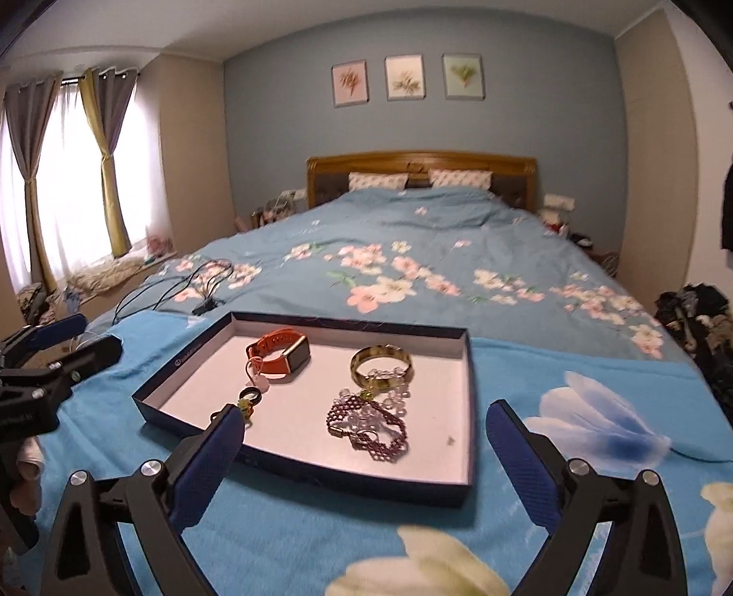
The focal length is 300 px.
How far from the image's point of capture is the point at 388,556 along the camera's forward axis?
123mm

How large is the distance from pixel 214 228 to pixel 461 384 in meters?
2.874

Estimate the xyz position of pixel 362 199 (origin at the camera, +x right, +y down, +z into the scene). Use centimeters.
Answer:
(-2.8, -66.1, 193.1)

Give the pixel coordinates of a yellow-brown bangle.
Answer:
(382,364)

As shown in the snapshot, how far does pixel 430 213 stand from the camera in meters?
1.643

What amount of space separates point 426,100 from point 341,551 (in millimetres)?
2466

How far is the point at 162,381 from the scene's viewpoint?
24.9cm

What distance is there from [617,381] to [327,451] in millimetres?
309

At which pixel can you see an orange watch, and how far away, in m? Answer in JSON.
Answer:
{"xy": [280, 359], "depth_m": 0.279}

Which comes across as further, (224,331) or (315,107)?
(315,107)

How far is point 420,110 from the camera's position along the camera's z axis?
1934 mm

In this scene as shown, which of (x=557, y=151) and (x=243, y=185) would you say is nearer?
(x=557, y=151)

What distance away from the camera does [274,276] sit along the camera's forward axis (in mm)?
701

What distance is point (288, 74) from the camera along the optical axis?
2060mm

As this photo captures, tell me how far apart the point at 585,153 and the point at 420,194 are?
55.36 inches

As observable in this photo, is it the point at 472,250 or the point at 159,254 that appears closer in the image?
the point at 472,250

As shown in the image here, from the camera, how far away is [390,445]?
0.205 meters

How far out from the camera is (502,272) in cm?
82.4

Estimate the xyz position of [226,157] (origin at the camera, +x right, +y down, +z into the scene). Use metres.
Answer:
(-1.395, -1.447, 2.544)
